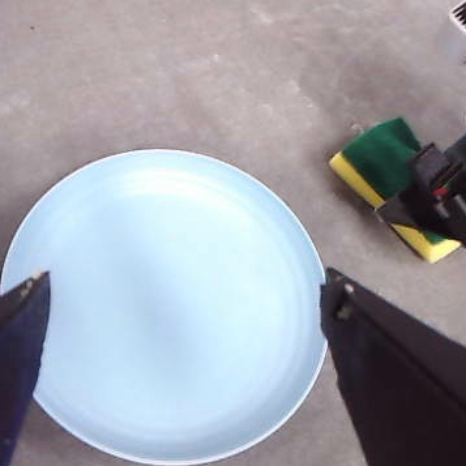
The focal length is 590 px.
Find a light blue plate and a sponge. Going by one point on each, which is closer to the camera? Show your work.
Light blue plate: at (186, 345), depth ≈ 37.2 cm
Sponge: at (372, 163), depth ≈ 44.0 cm
Depths: 37.2 < 44.0
Closer: light blue plate
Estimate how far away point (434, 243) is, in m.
0.417
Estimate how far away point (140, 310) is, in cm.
38.0
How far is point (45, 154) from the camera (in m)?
0.440
